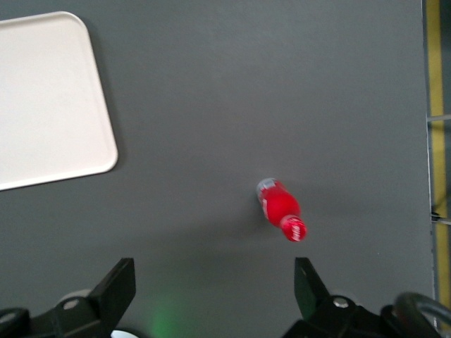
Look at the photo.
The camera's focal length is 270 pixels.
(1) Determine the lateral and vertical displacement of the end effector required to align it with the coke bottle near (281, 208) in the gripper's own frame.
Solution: right: 8.1 centimeters, down: 2.9 centimeters
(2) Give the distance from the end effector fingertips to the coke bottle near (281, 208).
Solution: 23.5 centimeters
